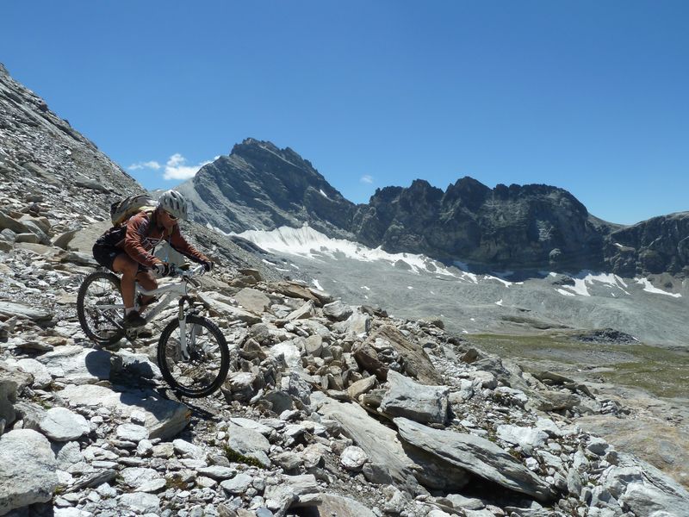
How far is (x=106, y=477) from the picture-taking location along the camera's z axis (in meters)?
5.67

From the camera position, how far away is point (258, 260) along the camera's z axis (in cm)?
7944

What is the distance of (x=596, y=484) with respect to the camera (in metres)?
10.7

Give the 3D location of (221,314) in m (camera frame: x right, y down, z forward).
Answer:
(-3.88, 1.76, 14.09)

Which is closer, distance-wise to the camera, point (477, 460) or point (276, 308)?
point (477, 460)

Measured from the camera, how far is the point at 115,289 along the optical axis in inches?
398

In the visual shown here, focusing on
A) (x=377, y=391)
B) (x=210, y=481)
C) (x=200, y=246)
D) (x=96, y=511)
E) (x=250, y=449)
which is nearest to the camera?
(x=96, y=511)

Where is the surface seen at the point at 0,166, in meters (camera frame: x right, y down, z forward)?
(-19.26, -5.13, 24.95)

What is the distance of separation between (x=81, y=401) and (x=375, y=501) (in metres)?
5.21

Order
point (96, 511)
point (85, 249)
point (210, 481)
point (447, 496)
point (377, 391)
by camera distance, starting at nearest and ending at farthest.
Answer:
point (96, 511) → point (210, 481) → point (447, 496) → point (377, 391) → point (85, 249)

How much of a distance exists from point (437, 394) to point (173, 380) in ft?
22.1

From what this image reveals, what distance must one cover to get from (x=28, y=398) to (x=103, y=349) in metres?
2.93

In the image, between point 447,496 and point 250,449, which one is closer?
point 250,449

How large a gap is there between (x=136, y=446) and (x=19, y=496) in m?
2.03

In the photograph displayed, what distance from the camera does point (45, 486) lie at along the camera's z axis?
487 cm

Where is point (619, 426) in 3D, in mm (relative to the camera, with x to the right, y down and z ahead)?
(9084, 5530, 14719)

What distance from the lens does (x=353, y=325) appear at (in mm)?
17203

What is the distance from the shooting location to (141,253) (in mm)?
8406

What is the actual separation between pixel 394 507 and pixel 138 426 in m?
4.45

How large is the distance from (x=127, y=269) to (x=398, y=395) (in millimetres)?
7043

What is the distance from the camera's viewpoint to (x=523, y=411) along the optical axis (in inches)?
551

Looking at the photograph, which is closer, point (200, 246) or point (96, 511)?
point (96, 511)

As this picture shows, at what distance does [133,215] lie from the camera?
951 cm
